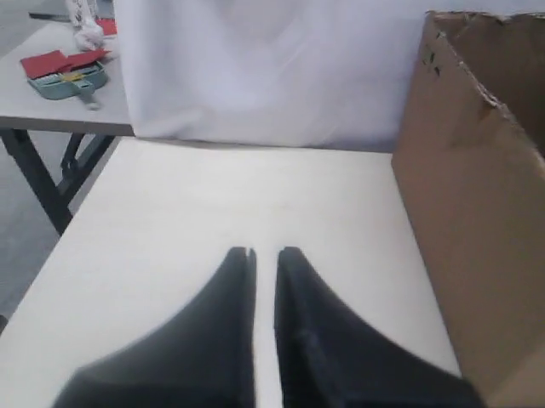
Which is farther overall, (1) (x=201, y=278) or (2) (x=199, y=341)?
(1) (x=201, y=278)

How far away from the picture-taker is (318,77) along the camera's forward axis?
1.823ft

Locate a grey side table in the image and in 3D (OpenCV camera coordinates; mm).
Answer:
(51, 110), at (-422, -143, 813)

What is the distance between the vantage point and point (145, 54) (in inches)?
21.23

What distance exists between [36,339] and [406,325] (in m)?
0.363

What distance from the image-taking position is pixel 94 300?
0.446 m

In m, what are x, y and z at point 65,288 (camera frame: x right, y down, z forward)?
(-0.222, 0.112, 0.458)

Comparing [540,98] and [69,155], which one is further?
[69,155]

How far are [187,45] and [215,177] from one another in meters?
0.180

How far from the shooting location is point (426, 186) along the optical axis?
458 millimetres

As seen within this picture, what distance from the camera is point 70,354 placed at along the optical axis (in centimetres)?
40.0

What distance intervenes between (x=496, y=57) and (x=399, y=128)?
0.133 metres

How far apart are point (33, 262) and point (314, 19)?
1369 mm

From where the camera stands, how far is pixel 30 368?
390 mm

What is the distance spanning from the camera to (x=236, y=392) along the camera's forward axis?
0.164 feet

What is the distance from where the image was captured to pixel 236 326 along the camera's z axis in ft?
0.240

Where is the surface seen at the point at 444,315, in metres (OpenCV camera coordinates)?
(0.169, 0.127, 0.411)

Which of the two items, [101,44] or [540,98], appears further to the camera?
[101,44]
